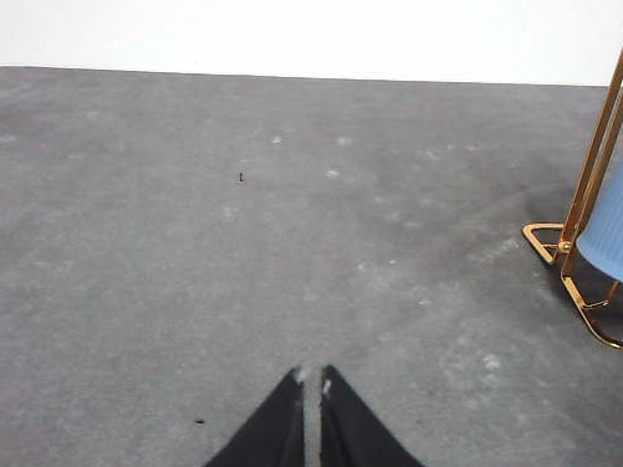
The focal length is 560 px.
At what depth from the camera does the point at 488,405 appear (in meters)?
0.274

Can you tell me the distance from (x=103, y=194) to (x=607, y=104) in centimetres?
34.6

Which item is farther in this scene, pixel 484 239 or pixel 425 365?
pixel 484 239

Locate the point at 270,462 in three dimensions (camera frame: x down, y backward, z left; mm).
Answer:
(34, -82, 6)

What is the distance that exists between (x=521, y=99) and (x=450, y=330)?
0.448 metres

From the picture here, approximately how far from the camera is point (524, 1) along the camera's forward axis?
2.221 ft

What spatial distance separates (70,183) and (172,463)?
28.2 centimetres

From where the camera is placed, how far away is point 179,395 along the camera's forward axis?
0.270m

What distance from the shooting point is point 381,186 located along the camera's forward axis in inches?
18.46

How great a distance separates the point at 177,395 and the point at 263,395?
41 millimetres

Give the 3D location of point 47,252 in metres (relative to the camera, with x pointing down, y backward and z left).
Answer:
(0.013, -0.365, 0.170)

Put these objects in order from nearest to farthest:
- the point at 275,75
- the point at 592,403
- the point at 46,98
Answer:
the point at 592,403 < the point at 46,98 < the point at 275,75

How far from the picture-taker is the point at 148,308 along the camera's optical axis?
323 millimetres

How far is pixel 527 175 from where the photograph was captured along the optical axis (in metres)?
0.499

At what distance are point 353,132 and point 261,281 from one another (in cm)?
26.3

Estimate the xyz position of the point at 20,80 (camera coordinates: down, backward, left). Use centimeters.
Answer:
(-17.4, -65.2, 33.1)

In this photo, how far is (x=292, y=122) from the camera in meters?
0.581

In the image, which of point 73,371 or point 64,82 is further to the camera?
point 64,82

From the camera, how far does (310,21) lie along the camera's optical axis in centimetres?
67.8

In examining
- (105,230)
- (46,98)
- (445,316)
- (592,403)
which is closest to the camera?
(592,403)

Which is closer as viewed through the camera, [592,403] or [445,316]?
[592,403]

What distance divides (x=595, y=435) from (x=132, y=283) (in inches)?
10.28

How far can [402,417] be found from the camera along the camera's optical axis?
0.265 m
